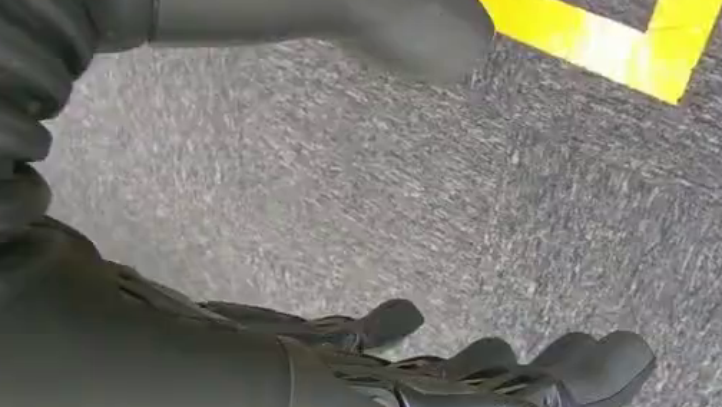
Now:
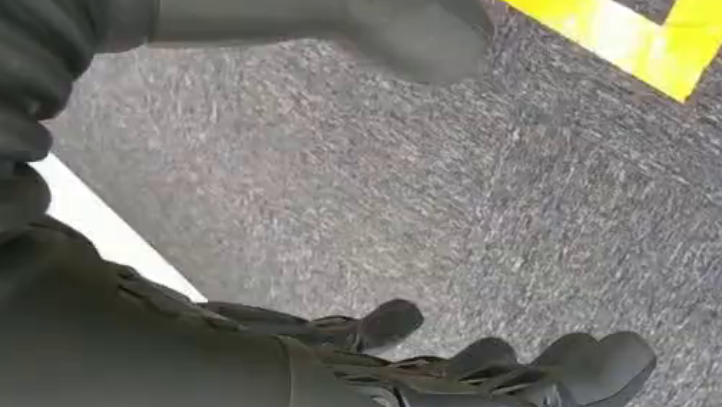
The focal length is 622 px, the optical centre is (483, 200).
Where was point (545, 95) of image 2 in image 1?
[539, 115]
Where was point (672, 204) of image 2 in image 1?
[679, 208]
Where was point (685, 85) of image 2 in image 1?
[676, 87]
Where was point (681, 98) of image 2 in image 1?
[673, 100]
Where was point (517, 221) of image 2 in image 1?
[527, 245]
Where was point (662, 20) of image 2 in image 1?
[645, 27]
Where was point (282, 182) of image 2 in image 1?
[290, 234]
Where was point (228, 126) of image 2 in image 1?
[233, 185]
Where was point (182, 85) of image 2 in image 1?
[185, 150]
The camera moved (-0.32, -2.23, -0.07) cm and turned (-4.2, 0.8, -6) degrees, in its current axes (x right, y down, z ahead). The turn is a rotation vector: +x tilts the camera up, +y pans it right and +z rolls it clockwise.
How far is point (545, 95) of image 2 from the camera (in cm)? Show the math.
Same point in image 1: (539, 115)
Lens distortion: small
Without the rotation = (539, 115) rotated by (4.2, -0.8, 6) degrees = (542, 74)
Parallax in y = 74 - 95 = -21 px
Pixels from centre = 74 - 200 = -126 px
Depth = (focal length * move down - pixels from centre * move ahead) / parallax = (622 * (-2.23) - (-126) * (-0.07)) / (-21) = (-1387.06 - 8.82) / (-21) = -1395.88 / (-21) = 66.5 cm
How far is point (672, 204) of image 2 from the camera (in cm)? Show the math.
Same point in image 1: (679, 208)
Lens distortion: small
Without the rotation = (679, 208) rotated by (4.2, -0.8, 6) degrees = (670, 182)
Parallax in y = 182 - 204 = -22 px
Pixels from centre = 182 - 200 = -18 px
Depth = (focal length * move down - pixels from centre * move ahead) / parallax = (622 * (-2.23) - (-18) * (-0.07)) / (-22) = (-1387.06 - 1.26) / (-22) = -1388.32 / (-22) = 63.1 cm
